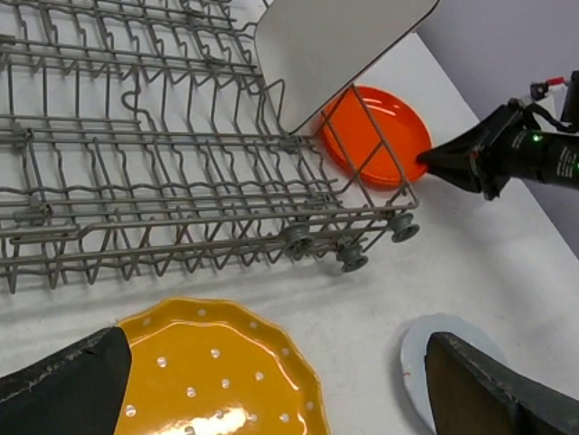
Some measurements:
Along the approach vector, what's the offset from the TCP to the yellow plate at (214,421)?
~0.102 metres
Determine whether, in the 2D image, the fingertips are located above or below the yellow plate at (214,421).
Above
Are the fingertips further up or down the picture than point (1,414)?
Up
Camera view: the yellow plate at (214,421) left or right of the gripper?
Left
